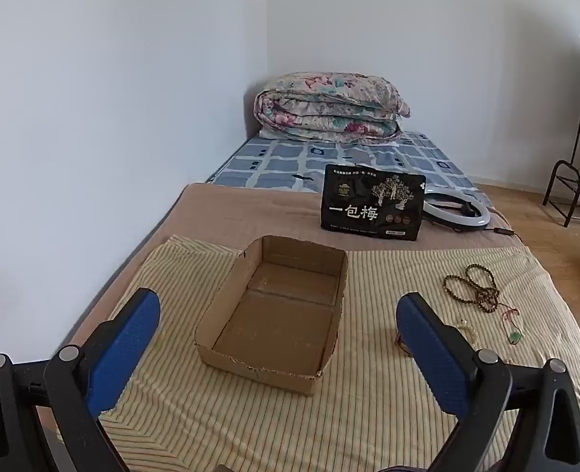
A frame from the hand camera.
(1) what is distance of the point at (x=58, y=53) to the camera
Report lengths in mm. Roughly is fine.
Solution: 270 mm
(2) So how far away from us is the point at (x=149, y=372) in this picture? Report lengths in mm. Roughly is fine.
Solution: 347 mm
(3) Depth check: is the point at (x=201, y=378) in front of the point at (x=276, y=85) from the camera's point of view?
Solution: yes
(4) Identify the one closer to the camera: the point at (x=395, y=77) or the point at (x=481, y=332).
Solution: the point at (x=481, y=332)
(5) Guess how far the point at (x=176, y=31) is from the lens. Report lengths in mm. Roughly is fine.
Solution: 577 mm
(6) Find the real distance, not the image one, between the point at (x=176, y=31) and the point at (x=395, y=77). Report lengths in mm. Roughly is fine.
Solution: 1400 mm
